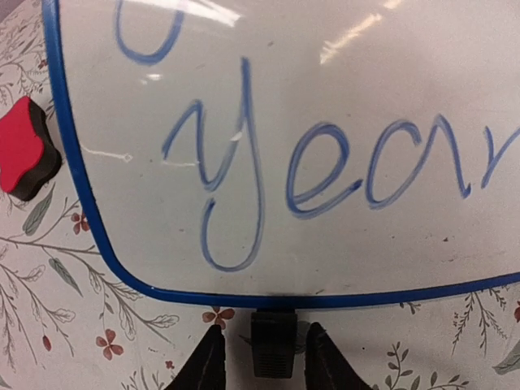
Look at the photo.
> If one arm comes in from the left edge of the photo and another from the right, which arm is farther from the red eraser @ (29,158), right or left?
right
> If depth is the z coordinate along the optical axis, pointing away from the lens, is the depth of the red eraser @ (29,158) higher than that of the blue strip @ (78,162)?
yes
